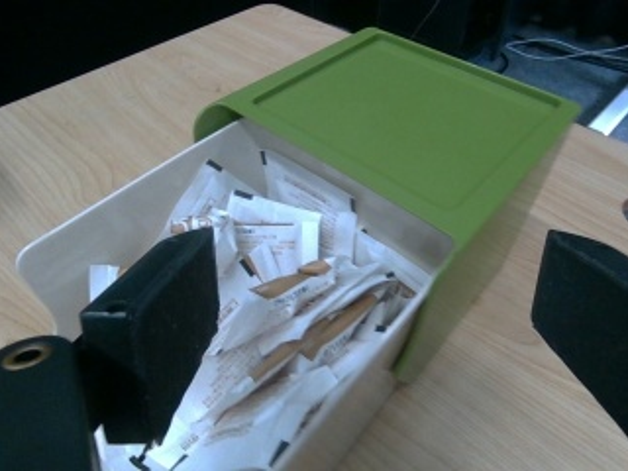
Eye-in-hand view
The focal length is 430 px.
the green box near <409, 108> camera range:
21.4 cm.
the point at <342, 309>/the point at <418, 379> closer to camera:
The point at <342, 309>.
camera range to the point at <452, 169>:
18.1 cm.
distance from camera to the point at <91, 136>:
41.5 cm.
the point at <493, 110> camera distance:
21.3 cm.
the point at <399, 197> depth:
16.8 cm.
